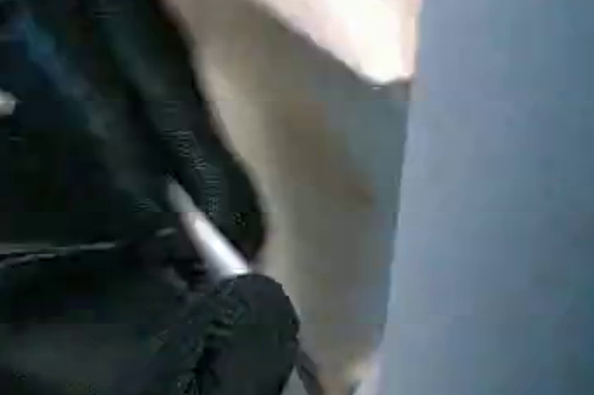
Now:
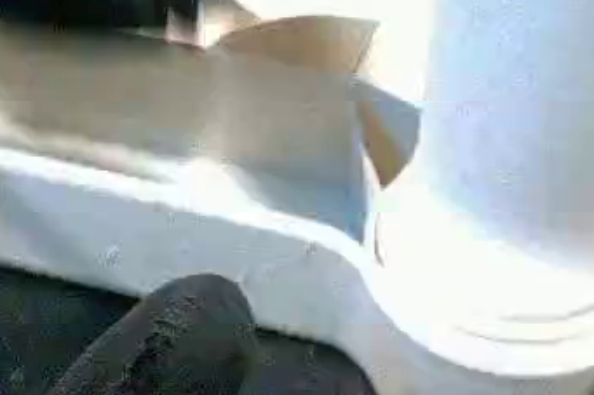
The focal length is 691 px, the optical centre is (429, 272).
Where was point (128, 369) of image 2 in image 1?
on the gripper
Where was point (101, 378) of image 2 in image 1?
on the gripper
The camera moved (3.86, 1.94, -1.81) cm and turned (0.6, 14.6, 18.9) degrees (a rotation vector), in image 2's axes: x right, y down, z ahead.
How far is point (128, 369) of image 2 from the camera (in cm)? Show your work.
Same point in image 1: it moves with the camera, so can't triangulate
Estimated depth: about 7.2 cm
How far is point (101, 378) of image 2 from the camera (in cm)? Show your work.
Same point in image 1: it moves with the camera, so can't triangulate
Estimated depth: about 7.1 cm
